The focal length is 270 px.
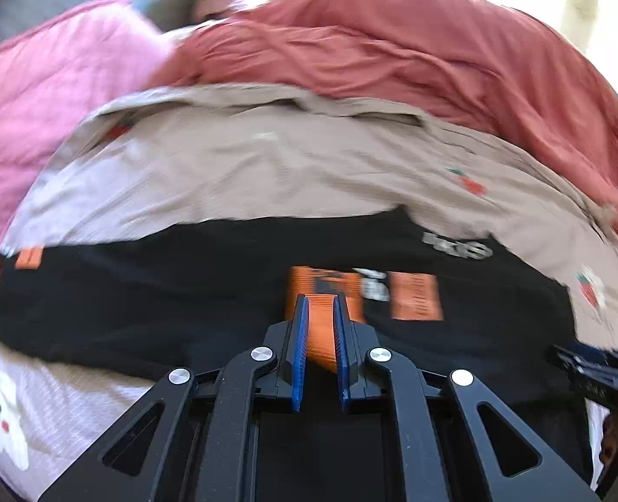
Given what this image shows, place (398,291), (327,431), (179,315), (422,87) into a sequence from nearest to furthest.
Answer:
(327,431), (179,315), (398,291), (422,87)

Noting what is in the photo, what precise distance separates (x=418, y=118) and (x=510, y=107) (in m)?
0.255

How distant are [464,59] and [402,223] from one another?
445mm

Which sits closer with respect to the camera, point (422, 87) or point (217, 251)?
point (217, 251)

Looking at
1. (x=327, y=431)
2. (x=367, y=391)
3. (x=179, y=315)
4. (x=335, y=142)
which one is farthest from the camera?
(x=335, y=142)

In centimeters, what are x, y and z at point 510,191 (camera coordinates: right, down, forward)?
(34.9, -10.1, 35.6)

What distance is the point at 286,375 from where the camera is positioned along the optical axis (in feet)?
0.225

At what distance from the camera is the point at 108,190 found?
255 millimetres

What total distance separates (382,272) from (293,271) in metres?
0.076

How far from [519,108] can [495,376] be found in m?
0.560

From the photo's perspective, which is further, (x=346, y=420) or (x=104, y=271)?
(x=104, y=271)

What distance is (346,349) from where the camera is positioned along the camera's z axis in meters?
0.077

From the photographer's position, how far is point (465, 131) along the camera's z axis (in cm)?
42.1

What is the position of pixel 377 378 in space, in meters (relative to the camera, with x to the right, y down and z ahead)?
(0.019, 0.036, 0.067)

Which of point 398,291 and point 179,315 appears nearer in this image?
point 179,315

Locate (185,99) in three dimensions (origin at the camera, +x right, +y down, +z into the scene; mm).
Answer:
(-196, -233, 333)

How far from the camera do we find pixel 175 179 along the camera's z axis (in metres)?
0.280

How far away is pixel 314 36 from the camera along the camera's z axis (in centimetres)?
38.9

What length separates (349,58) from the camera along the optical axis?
394 millimetres

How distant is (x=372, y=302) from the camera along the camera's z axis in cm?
19.9

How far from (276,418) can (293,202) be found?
0.208m

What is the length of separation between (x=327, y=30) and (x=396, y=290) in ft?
1.631

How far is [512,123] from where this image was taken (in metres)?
0.413
